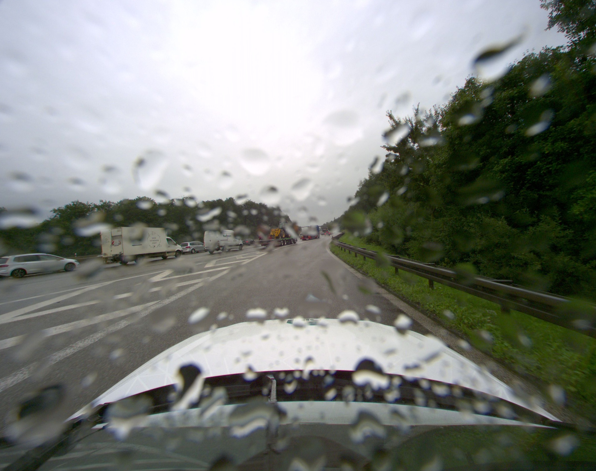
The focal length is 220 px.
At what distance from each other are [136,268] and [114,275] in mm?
9426

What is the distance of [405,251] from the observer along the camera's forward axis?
16997 millimetres

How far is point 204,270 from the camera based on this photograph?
34.5 feet

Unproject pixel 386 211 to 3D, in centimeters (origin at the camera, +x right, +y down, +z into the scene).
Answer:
(706, -190, 1861)

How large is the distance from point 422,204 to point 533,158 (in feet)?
31.6

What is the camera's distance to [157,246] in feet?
69.3

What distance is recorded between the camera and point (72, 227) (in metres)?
71.7

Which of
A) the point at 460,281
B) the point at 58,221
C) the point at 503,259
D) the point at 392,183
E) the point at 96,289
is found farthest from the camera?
the point at 58,221

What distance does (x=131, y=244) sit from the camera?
18.6 m

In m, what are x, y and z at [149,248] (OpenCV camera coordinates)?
(-13.87, 1.32, 20.27)

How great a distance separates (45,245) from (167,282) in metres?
90.8

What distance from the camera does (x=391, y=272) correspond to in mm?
7475

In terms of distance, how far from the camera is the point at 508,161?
7241 mm

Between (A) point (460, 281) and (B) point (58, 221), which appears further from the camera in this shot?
(B) point (58, 221)

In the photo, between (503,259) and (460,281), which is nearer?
(460,281)

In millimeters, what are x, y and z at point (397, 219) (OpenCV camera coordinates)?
(7708, -1189, 18099)

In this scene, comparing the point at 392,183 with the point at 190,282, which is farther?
the point at 392,183

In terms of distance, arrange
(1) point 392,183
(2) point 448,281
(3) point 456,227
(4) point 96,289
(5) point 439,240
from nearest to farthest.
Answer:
1. (2) point 448,281
2. (4) point 96,289
3. (3) point 456,227
4. (5) point 439,240
5. (1) point 392,183

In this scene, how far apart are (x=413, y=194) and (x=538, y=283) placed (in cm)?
1304

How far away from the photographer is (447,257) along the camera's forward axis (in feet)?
38.2

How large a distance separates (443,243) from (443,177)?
381 centimetres

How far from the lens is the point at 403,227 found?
53.0 ft

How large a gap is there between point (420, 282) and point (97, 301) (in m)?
8.22
